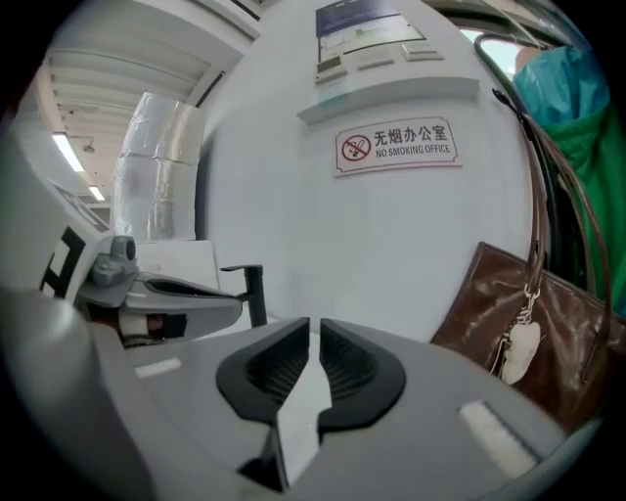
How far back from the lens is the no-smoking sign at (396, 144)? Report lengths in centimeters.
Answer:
From where the picture was taken, the no-smoking sign at (396, 144) is about 22.9 cm away.
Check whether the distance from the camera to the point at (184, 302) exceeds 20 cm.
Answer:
No
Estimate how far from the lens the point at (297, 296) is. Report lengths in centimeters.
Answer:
Seen from the camera, the point at (297, 296) lies at a depth of 36.5 cm.
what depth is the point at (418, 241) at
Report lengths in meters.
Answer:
The z-distance from the camera to the point at (418, 241) is 0.226 m.
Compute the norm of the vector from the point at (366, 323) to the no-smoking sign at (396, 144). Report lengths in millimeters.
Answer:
Measured point to point, the point at (366, 323) and the no-smoking sign at (396, 144) are 363 mm apart.
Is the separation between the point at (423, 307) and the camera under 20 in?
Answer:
Yes
